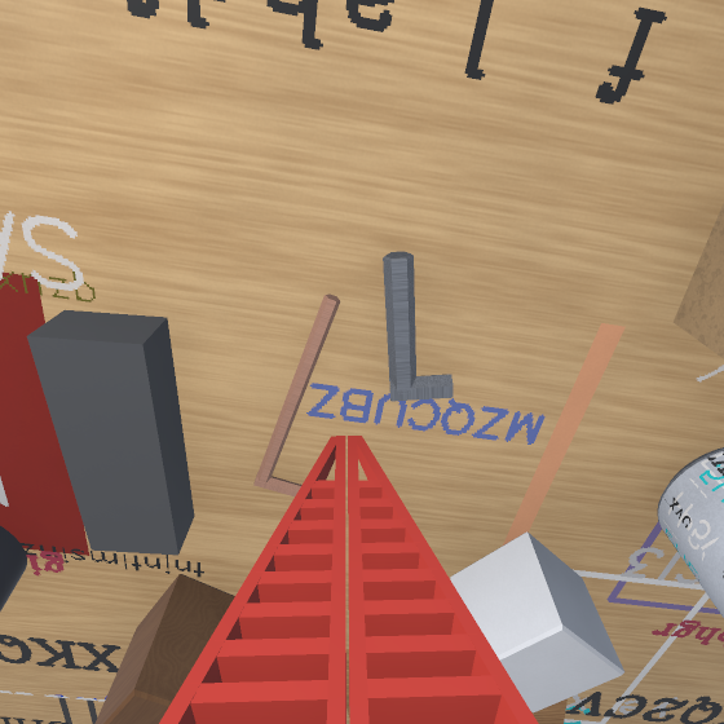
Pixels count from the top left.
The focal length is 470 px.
> Can you tell how far the hex key near <405, 335> is from the camera? Round it. Use a full sentence.
Seen from the camera, the hex key near <405, 335> lies at a depth of 6in.
> Say how far the point at <223, 553> is from the hex key near <405, 335>. Round it. Use a full sentence.
The segment joining the point at <223, 553> and the hex key near <405, 335> has a length of 5in.
> Please estimate how far the block near <118, 427> lies from the point at <445, 543>. Round it. Use a full sentence.
The estimated distance from the point at <445, 543> to the block near <118, 427> is 5in.
> The point at <621, 455> is how far from the camera? Round it. Use a full sentence.
Looking through the camera, the point at <621, 455> is about 7in away.
> What's the distance from my viewpoint to the point at <141, 213>? Round it. Use a full sentence.
Along the camera's viewing axis, the point at <141, 213> is 5in out.
> Say whether the block near <118, 427> is located less than 9in from the camera that shot this. True or false?
true
> Order the point at <54, 722> and the point at <657, 224> by distance to the camera: which is closest? Use a full sentence.
Looking at the point at <54, 722> and the point at <657, 224>, what sits nearer the lens is the point at <657, 224>.
> Which of the point at <609, 424> and the point at <445, 543> is at the front, depth-wise? Use a full sentence.
When the point at <609, 424> and the point at <445, 543> are compared by distance to the camera, the closer is the point at <609, 424>.
